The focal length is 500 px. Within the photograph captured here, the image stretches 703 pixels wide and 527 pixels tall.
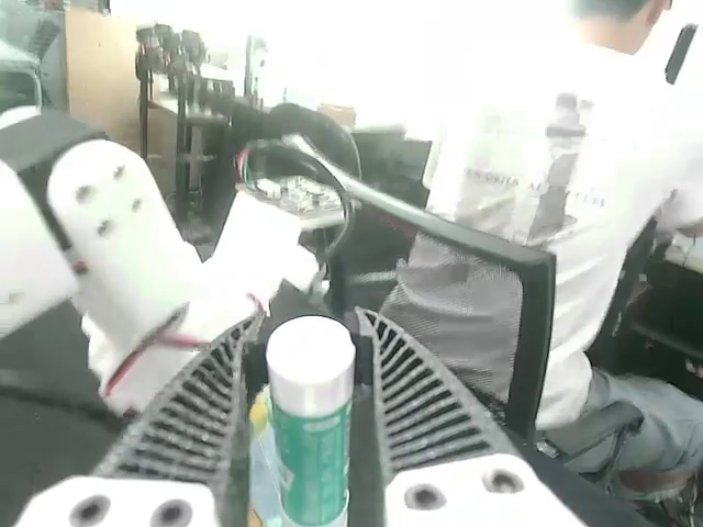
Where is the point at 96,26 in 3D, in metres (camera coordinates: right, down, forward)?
(-1.027, -0.950, 2.065)

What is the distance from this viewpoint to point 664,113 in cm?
56.4

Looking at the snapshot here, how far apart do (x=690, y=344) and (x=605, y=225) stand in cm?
66.0

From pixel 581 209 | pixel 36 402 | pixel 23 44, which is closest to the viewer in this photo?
pixel 36 402

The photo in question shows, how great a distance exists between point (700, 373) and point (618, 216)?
723mm

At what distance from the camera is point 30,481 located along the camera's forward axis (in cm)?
36.9

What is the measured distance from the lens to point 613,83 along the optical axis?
0.58m

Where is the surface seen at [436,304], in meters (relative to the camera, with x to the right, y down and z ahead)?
(0.128, 0.067, 0.693)

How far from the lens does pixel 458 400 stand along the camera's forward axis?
0.317 feet

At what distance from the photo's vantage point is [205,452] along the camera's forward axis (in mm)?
87

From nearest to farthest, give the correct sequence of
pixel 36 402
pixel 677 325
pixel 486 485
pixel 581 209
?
pixel 486 485 < pixel 36 402 < pixel 581 209 < pixel 677 325

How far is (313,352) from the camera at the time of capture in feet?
0.38

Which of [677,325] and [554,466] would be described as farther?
[677,325]

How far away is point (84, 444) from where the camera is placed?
41.1cm

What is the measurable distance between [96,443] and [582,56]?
0.66 m

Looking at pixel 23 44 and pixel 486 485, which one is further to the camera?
pixel 23 44

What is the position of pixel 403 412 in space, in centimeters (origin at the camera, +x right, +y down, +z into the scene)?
(1.1, 3.0, 9.6)

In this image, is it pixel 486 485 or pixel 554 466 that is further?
pixel 554 466

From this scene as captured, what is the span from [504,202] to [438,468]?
62.8cm

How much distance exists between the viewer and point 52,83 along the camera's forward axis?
206.1 cm

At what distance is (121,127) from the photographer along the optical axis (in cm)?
223.9

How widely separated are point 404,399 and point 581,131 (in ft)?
1.96
